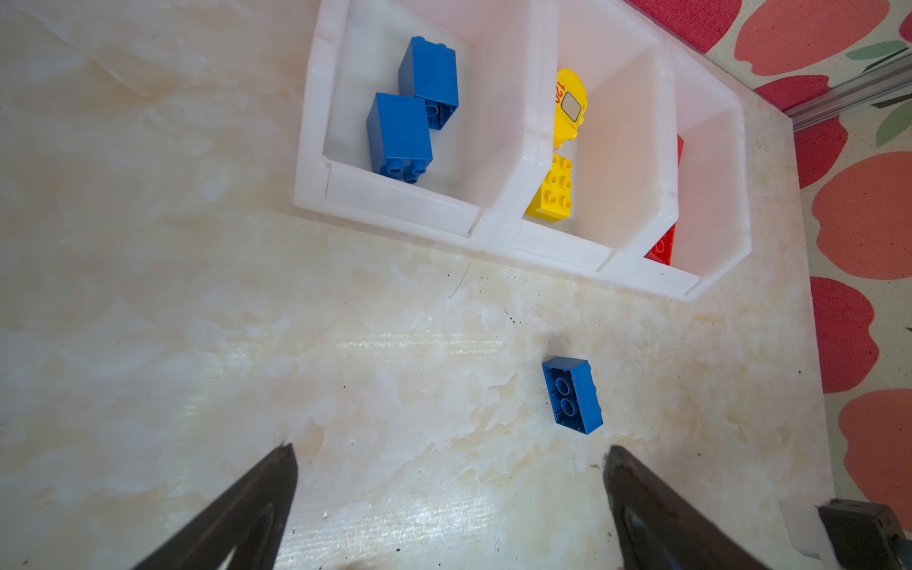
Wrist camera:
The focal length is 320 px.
Estimate the gripper-frame move that brings the fingertips to the blue brick at 397,119.
[1] left: 3 cm, up: 8 cm and forward: 16 cm
[2] right: 3 cm, up: 8 cm and forward: 16 cm
[3] right: 3 cm, down: 8 cm and forward: 16 cm
[4] left: 3 cm, down: 8 cm and forward: 16 cm

[1]

Teleop check — nudging the hand 10 cm forward, would it still be short of the blue lego at 429,62?
[1] Yes
[2] No

[1]

What's the distance from my viewpoint to the yellow lego at 571,105?
[1] 17 cm
[2] 27 cm

[2]

Checking alignment with the yellow lego at 571,105: does the arm go left or right?
[1] left
[2] right

[2]

